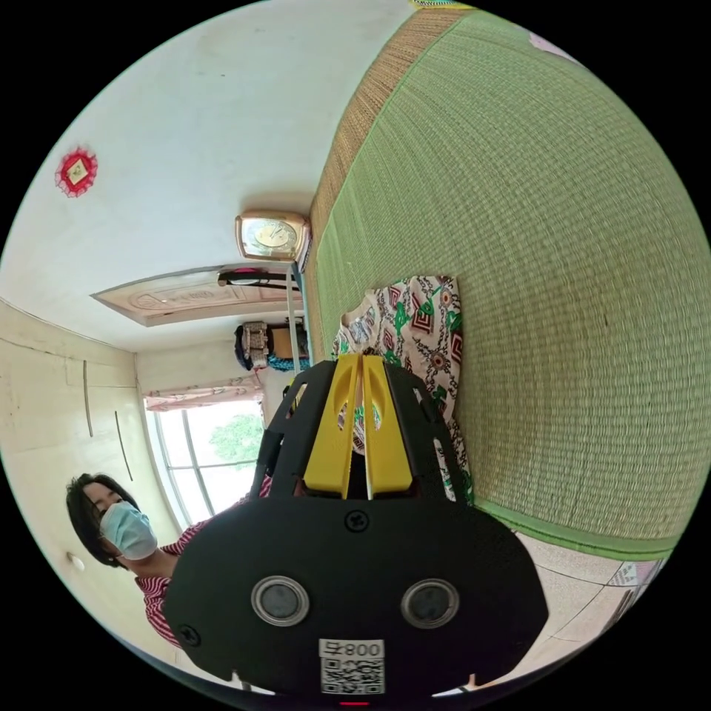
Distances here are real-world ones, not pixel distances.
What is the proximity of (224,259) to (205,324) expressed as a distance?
5.172 ft

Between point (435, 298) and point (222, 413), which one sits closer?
point (435, 298)

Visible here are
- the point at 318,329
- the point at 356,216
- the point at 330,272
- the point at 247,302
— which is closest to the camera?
the point at 356,216

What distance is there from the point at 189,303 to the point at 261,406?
2155mm

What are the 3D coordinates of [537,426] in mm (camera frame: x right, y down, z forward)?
(185, 68, 165)

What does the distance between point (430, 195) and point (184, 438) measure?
4.802 metres

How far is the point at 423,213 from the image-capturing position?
0.289 m

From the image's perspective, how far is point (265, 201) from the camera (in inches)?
32.68

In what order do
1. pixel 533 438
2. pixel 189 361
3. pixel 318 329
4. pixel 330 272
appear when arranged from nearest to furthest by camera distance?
pixel 533 438
pixel 330 272
pixel 318 329
pixel 189 361

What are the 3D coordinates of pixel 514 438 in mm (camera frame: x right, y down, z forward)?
(176, 87, 190)

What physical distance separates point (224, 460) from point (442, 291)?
4.498 meters

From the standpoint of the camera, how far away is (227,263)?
1283 mm

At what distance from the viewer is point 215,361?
3.090 metres

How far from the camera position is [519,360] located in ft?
0.613

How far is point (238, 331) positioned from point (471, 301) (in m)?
2.893

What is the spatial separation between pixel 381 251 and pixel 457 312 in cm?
26.1

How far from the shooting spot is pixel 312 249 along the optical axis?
3.318 feet

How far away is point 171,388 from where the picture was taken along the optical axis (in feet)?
9.074

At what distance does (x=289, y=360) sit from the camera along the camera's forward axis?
2965 millimetres

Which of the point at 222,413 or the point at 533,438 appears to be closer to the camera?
the point at 533,438

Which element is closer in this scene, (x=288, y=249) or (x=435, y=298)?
(x=435, y=298)

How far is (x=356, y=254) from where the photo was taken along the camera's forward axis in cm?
54.9

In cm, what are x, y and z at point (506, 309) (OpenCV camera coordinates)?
(16.4, -5.7, 19.5)
